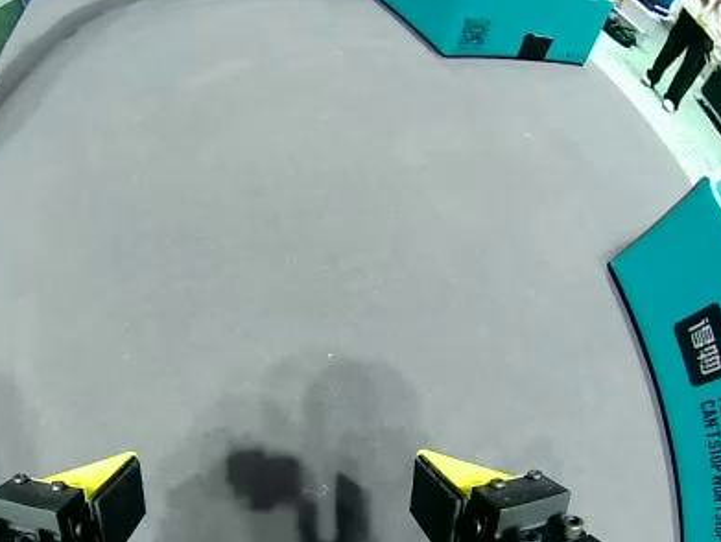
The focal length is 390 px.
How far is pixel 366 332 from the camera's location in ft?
0.84

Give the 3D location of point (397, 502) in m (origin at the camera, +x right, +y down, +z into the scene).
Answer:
(0.029, 0.140, 0.211)

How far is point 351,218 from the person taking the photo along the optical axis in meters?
0.30

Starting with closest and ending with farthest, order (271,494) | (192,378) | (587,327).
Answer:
(271,494) → (192,378) → (587,327)

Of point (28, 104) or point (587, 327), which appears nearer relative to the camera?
point (587, 327)

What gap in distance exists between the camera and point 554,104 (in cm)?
42.6

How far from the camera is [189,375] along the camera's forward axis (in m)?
0.23

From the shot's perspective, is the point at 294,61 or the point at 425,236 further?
the point at 294,61

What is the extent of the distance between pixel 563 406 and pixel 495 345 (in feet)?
0.25

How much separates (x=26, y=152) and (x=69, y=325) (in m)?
0.24

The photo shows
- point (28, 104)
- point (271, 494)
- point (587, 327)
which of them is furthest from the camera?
point (28, 104)

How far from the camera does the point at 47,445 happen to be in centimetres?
18.3

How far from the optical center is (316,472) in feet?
0.69

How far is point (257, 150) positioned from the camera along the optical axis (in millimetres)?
317

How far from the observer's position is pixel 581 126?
417mm

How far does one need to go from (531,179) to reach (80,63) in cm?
56.1

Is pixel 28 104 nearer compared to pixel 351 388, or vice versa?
pixel 351 388

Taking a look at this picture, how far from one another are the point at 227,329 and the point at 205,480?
10.0cm

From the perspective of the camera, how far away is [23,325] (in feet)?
0.71

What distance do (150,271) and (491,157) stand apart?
316mm

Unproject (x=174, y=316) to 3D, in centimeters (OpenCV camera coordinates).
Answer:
(-12.6, 2.9, 24.2)

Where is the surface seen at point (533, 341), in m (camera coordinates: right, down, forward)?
(0.134, 0.049, 0.274)

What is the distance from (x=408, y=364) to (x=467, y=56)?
0.40 meters
